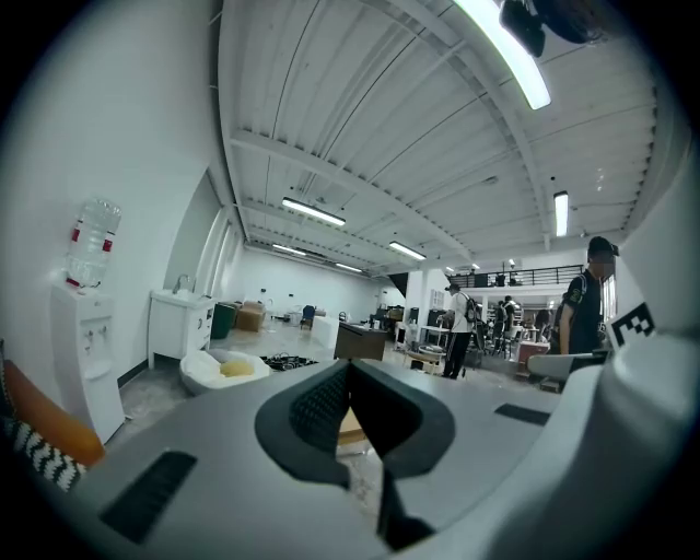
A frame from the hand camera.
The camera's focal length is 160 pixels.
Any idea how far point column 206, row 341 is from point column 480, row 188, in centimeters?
435.8 centimeters.

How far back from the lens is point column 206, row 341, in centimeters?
176.8 centimeters.

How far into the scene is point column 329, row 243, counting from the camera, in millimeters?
4945 millimeters.

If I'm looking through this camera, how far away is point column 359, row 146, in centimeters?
165.4 centimeters.

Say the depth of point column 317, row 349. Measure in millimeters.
3394 millimeters.

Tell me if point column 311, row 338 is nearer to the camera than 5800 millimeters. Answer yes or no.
Yes.

